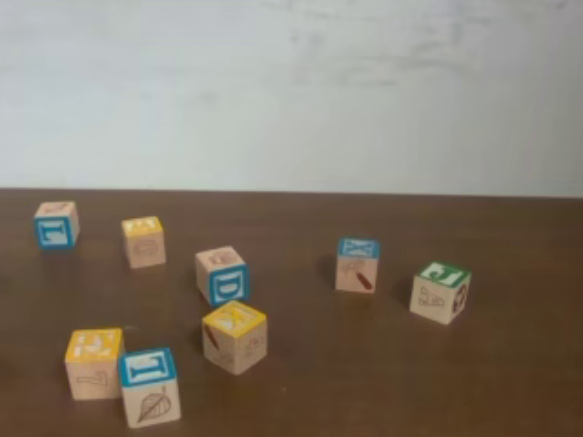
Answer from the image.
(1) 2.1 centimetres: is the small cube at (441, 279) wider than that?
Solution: Yes
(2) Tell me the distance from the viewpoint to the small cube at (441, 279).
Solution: Approximately 41.3 centimetres
